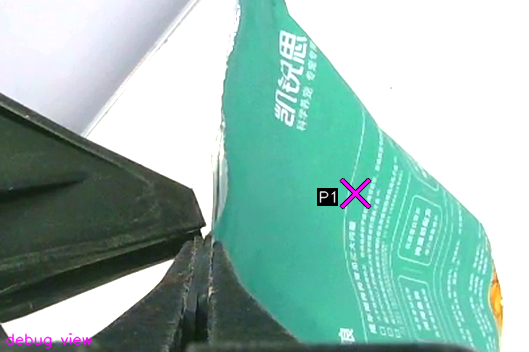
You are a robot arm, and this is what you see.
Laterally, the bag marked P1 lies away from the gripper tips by 5.8 centimeters right.
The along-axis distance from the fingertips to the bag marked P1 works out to 4.8 centimeters.
